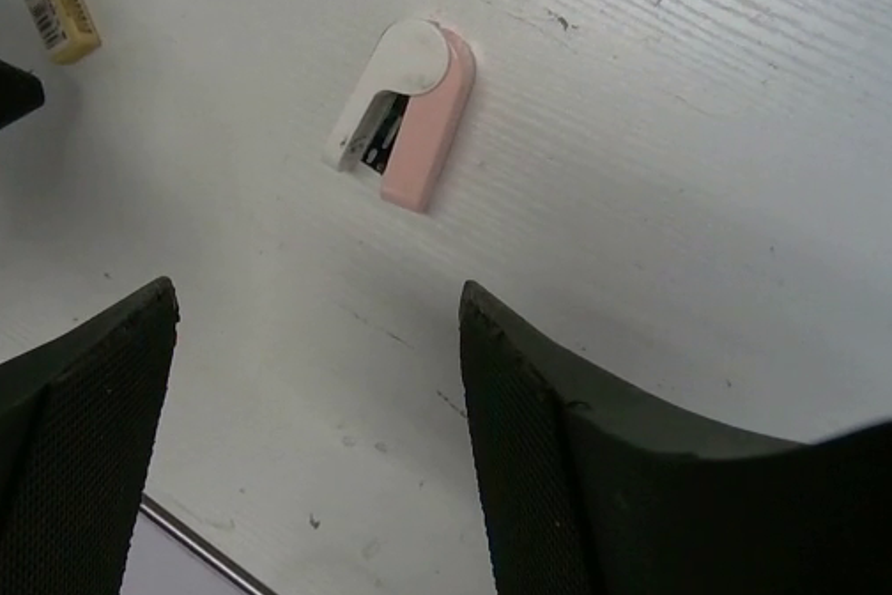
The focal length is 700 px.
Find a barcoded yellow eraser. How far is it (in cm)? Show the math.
Position in the image: (59, 13)
Edge pixels: (39, 31), (88, 9)
Size in pixels = √((88 - 39)² + (31 - 9)²) = 54 px
Real size ≈ 2.4 cm
Depth = focal length · real size / size in pixels = 700 · 2.4 / 54 = 31.1 cm
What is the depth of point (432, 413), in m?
0.288
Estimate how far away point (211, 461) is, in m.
0.341
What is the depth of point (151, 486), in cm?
36.0
